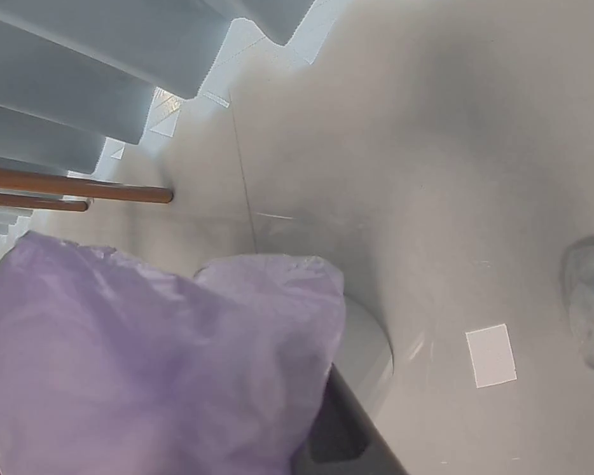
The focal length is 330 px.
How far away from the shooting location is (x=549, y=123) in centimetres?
28.3

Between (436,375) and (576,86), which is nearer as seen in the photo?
(576,86)

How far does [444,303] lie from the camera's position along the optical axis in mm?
355

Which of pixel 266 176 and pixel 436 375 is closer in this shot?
pixel 436 375

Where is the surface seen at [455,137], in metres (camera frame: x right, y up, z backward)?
(0.178, 0.105, -0.336)

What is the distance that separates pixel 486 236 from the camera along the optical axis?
1.078 ft

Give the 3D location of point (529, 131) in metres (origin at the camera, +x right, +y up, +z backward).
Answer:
(0.248, 0.101, -0.295)

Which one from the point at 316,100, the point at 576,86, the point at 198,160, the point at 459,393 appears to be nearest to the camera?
the point at 576,86

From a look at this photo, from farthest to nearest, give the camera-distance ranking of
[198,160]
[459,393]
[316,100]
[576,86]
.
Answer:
[198,160]
[316,100]
[459,393]
[576,86]

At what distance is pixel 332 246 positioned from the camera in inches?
16.58

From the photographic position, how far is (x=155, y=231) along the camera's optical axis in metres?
0.605

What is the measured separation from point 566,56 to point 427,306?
12.45 inches

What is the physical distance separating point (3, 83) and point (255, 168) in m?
0.394

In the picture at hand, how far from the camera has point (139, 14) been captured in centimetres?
33.1

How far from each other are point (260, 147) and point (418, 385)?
37.6 centimetres

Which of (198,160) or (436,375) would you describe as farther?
(198,160)

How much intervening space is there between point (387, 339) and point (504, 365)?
0.134 meters

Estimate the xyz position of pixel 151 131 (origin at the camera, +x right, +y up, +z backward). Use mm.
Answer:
(-295, 206, -607)

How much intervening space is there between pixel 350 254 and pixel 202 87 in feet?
1.284

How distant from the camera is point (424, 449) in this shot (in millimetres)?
365

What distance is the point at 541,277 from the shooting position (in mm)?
302

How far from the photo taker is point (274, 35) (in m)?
0.385

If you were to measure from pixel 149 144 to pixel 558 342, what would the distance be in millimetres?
720
